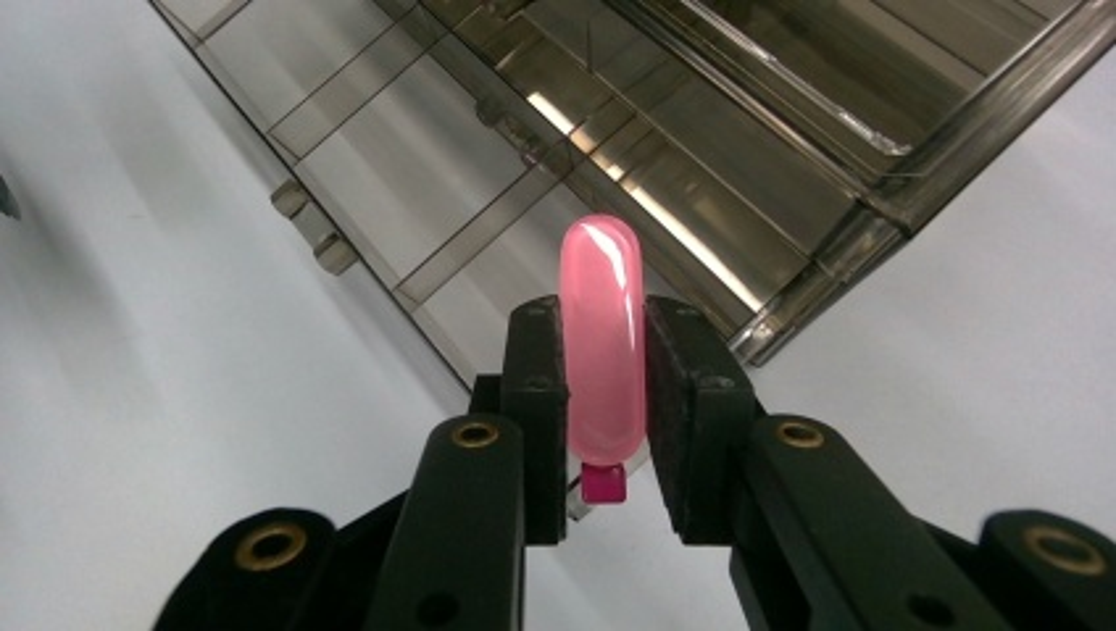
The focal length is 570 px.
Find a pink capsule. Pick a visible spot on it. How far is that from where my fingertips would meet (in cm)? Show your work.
Where the fingertips would meet: pixel (602, 348), depth ~ 11.2 cm
Pink capsule: pixel (601, 264), depth ~ 9.1 cm
Ahead = object depth - fingertip depth = 9.1 - 11.2 = -2.1 cm
Right of the fingertips ~ -0.2 cm
Down from the fingertips ~ -1.5 cm
Straight-line distance = sqrt(ahead**2 + right**2 + down**2) = sqrt((-2.1)**2 + (-0.2)**2 + (-1.5)**2) = 2.6 cm
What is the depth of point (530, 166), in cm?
22.0
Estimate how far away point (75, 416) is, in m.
0.209
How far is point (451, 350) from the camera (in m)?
0.202
